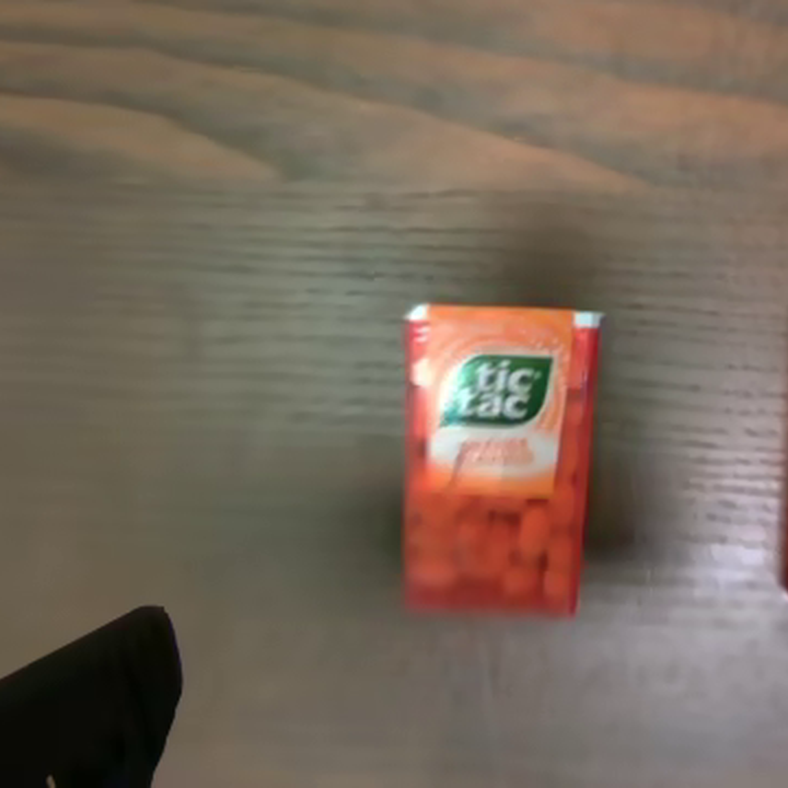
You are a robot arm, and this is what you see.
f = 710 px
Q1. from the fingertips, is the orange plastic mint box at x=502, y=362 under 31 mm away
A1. no

